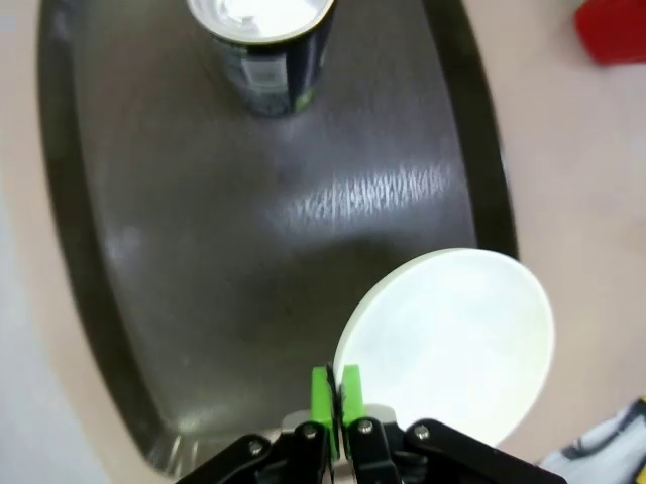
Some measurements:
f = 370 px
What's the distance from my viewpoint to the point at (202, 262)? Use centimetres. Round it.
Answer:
22 centimetres
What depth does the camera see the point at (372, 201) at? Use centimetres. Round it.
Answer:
23 centimetres
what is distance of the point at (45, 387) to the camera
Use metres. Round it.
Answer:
0.22 metres
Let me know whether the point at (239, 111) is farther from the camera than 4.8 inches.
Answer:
yes
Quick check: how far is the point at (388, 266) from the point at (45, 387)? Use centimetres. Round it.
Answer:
29 centimetres
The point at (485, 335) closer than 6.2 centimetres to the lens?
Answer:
no
